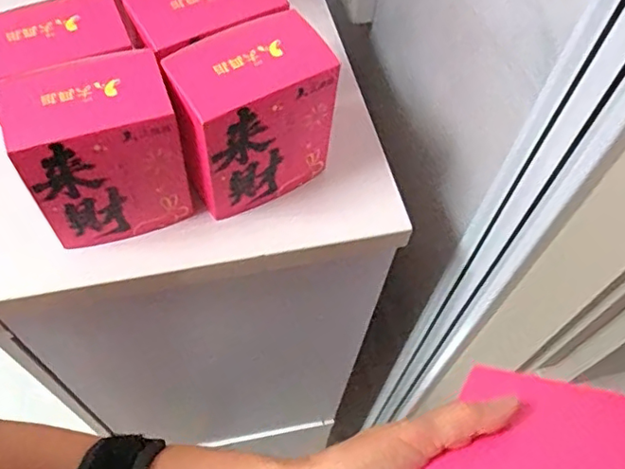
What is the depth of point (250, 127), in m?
0.39
